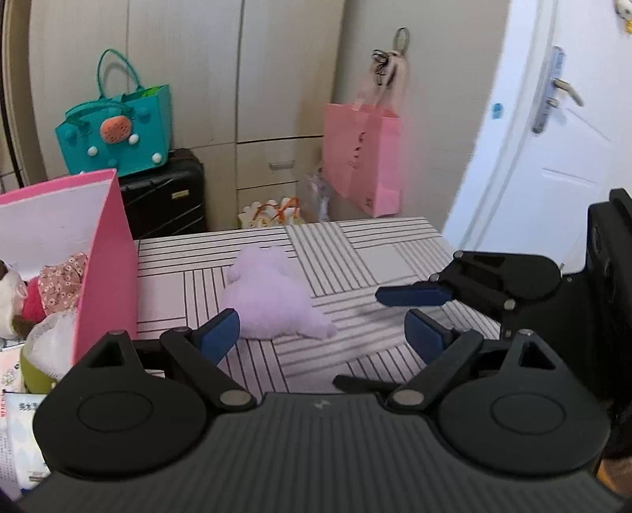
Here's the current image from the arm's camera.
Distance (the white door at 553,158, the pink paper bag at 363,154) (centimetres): 53.1
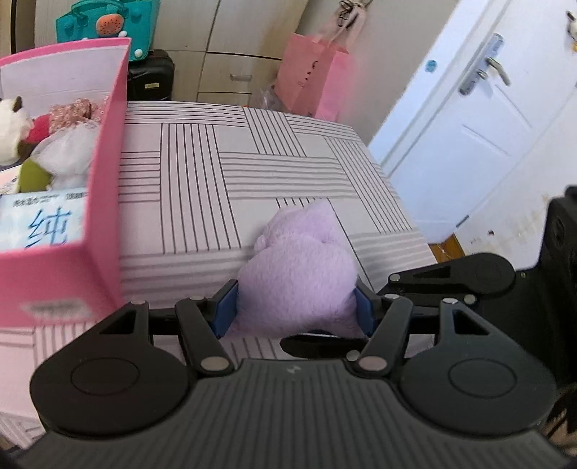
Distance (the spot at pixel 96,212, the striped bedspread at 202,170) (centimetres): 18.3
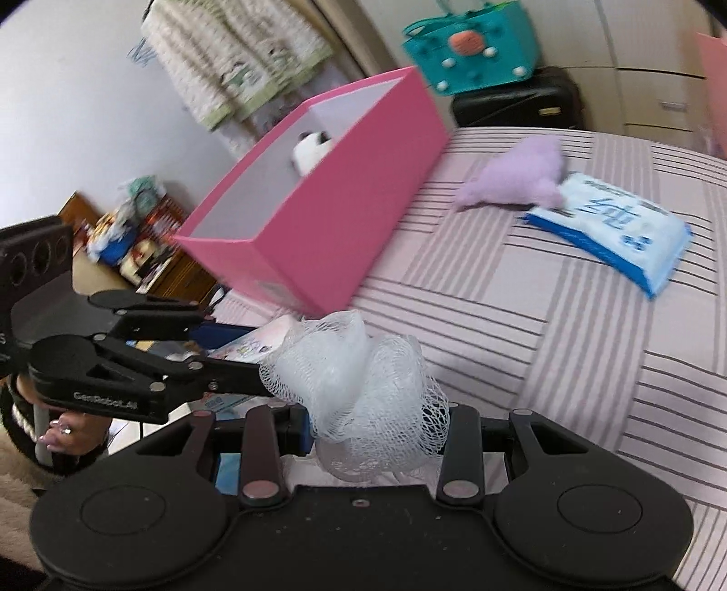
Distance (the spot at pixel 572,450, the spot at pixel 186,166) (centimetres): 177.4
